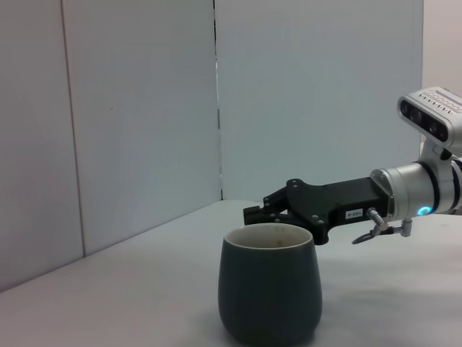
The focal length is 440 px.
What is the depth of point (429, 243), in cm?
62.4
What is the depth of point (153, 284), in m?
0.523
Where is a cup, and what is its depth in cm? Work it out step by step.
Position in the image: (270, 298)
Edges: (219, 285), (320, 285)
Span in pixels = 320 - 219 = 101 px
True span ≈ 8.7 cm
Depth = focal length * true span / span in pixels = 440 * 8.7 / 101 = 37.9 cm
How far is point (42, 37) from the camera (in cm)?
55.5
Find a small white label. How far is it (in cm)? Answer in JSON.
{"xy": [354, 213], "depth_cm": 43.9}
